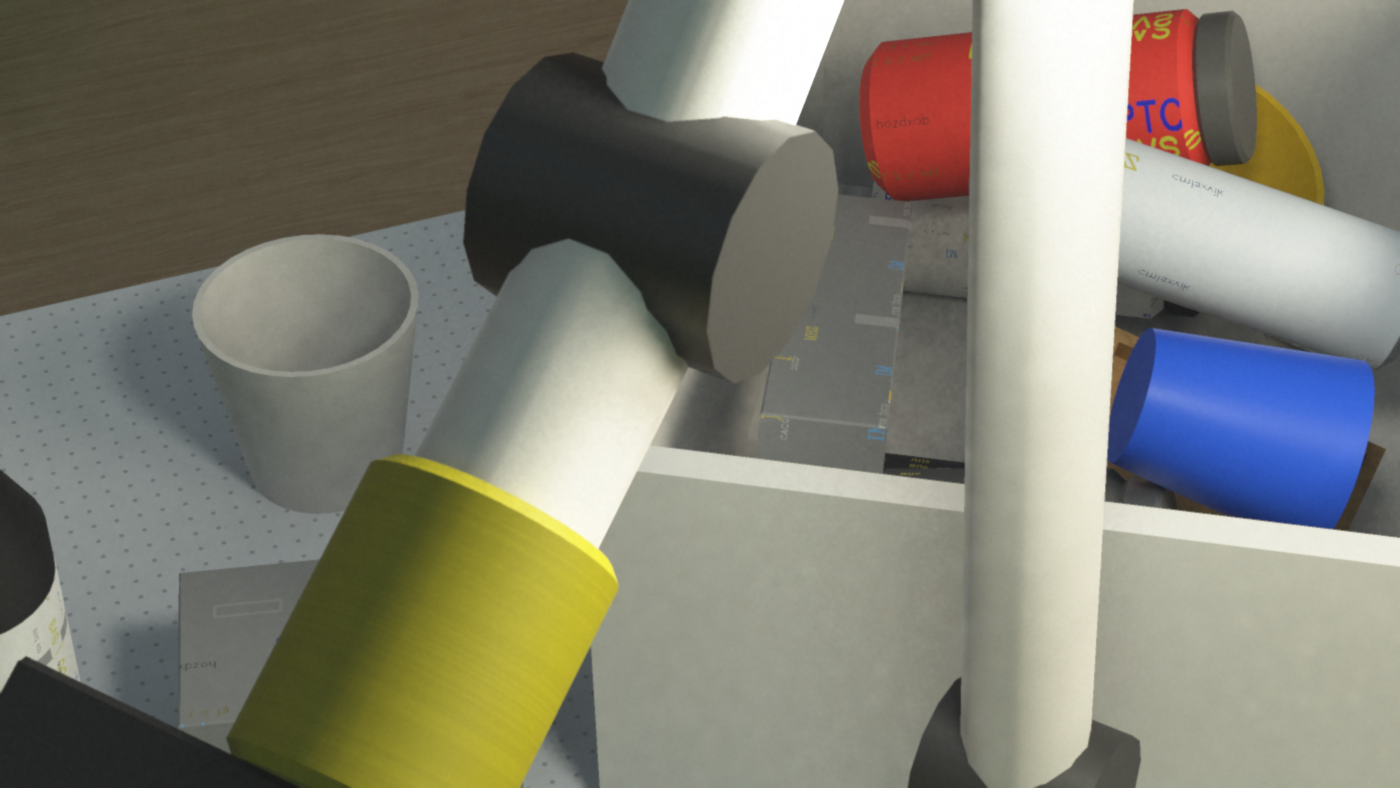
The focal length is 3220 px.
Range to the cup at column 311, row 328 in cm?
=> 133.1
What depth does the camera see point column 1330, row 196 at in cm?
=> 141.3
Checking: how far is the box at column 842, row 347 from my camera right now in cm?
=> 116.6
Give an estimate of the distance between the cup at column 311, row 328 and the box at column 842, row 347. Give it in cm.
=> 26.9
